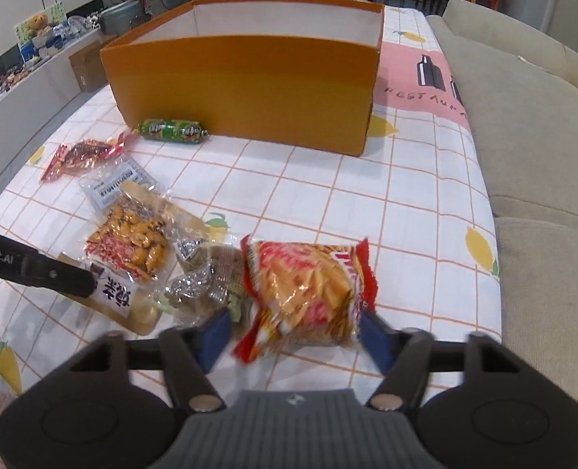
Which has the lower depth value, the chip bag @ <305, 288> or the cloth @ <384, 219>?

The chip bag, it seems.

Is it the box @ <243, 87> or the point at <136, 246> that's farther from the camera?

My answer is the box @ <243, 87>.

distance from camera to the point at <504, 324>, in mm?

I'd estimate 197 millimetres.

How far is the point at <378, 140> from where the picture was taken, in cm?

Roughly 30.6 centimetres.

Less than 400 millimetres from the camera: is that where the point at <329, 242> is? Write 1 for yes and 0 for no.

1

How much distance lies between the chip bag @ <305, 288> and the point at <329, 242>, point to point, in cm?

Roughly 10.0 centimetres.

